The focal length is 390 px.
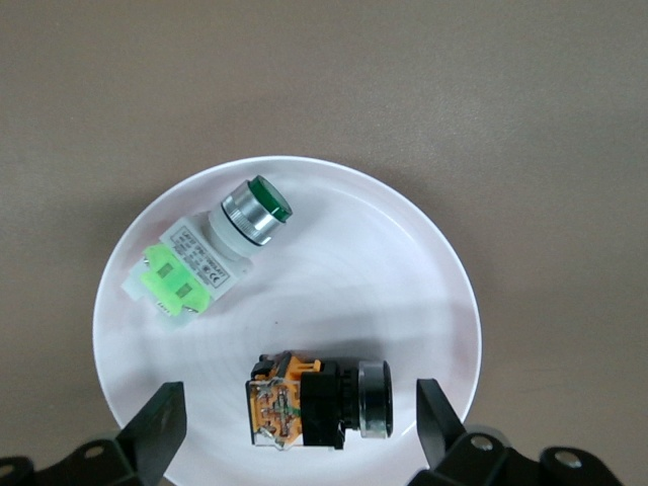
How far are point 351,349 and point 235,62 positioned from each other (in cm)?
15.1

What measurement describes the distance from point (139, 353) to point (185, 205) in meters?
0.082

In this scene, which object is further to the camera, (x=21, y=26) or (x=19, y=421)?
(x=19, y=421)

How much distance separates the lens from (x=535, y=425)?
207 millimetres

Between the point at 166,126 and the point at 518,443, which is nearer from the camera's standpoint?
the point at 166,126

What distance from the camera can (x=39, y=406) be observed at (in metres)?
0.215

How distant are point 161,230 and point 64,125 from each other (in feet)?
0.239

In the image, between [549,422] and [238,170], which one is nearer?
[238,170]

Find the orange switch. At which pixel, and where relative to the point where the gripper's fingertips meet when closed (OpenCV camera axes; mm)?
(316, 398), offset (6, 10, 14)

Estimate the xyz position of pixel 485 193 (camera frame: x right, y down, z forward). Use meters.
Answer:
(0.076, -0.024, 0.187)

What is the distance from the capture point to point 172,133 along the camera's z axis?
18.7cm

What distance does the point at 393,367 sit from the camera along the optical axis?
0.201 meters

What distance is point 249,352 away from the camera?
20.4 centimetres

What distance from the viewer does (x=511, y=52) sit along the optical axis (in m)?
0.175

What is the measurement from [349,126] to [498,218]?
84 mm

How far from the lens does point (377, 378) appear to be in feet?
0.598

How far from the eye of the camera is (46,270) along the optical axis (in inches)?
7.91

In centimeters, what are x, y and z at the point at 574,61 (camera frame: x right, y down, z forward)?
(11.2, -8.3, 17.5)
